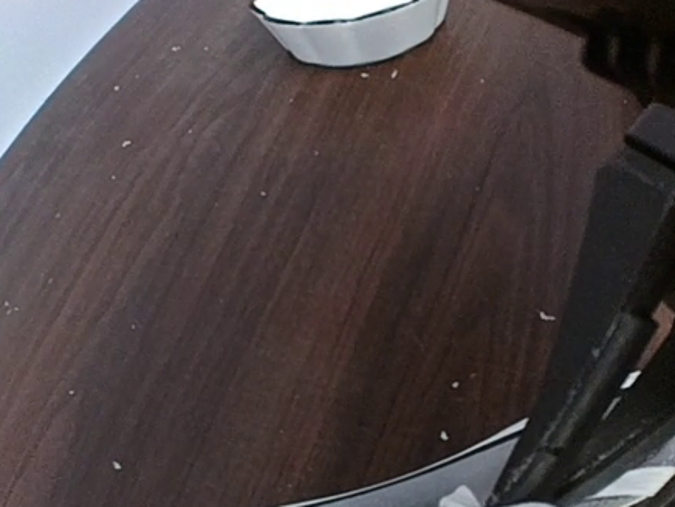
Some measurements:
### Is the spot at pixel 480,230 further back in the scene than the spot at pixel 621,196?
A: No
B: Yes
B

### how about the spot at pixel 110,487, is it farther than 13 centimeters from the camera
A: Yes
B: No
A

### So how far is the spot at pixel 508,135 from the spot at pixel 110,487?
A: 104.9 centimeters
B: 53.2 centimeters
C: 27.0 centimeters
C

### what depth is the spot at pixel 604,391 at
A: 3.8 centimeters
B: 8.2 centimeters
B

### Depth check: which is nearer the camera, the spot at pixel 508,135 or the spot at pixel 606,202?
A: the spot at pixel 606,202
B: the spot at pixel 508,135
A

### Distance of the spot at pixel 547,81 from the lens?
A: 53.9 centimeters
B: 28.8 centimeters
B

